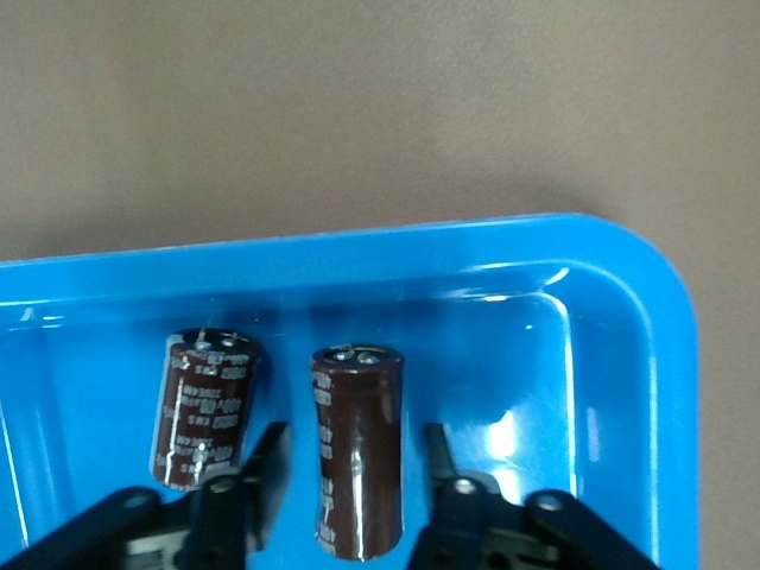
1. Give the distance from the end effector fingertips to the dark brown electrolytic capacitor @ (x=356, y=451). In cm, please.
about 4.1 centimeters
